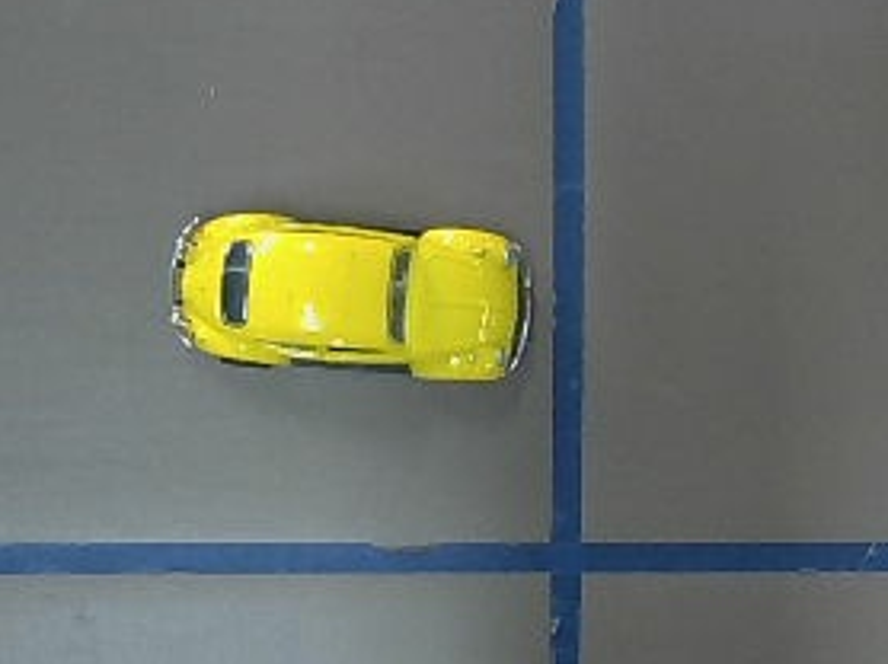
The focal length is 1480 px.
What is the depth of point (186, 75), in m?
0.482
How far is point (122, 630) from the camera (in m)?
0.492
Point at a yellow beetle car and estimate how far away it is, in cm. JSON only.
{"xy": [273, 288], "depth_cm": 45.2}
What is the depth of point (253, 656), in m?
0.493
